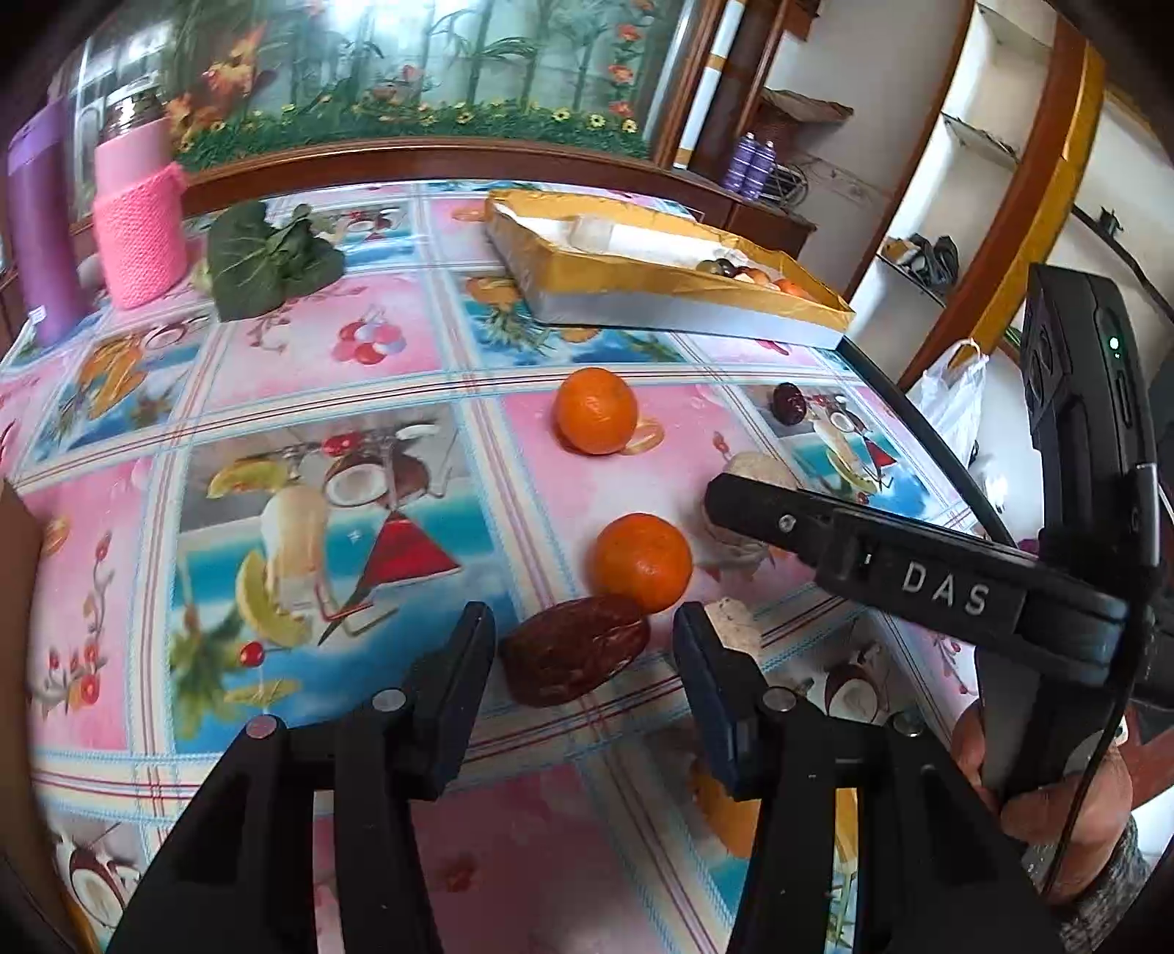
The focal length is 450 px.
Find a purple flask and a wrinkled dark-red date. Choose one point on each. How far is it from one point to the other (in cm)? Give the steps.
Purple flask: pixel (748, 147), depth ≈ 102.6 cm
Wrinkled dark-red date: pixel (572, 647), depth ≈ 11.2 cm
Difference across the image ≈ 122.6 cm
Depth difference = 102.6 - 11.2 = 91.4 cm
Total distance = sqrt(difference across the image^2 + depth difference^2) = sqrt(122.6^2 + 91.4^2) = 152.9 cm
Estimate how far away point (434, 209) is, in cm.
34.1
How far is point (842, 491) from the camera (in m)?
0.22
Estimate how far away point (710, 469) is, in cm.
20.5
